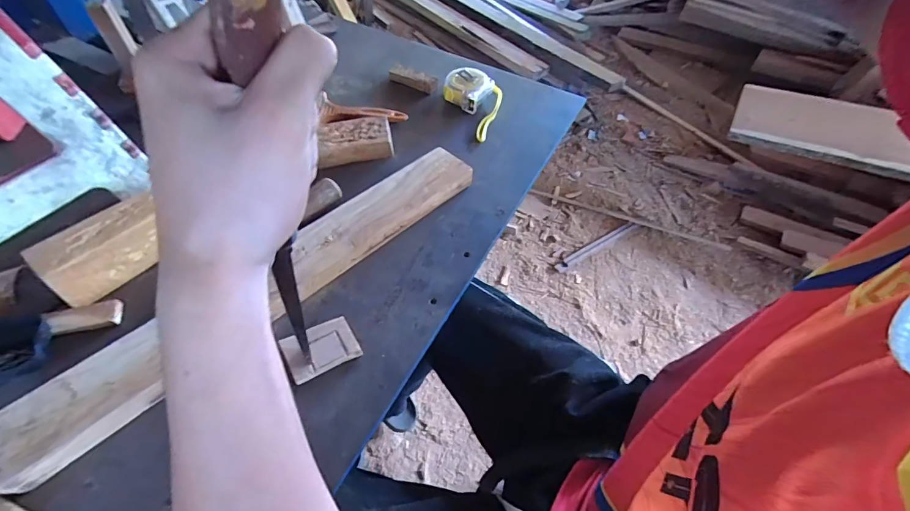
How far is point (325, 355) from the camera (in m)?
0.374
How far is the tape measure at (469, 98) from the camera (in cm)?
60.9
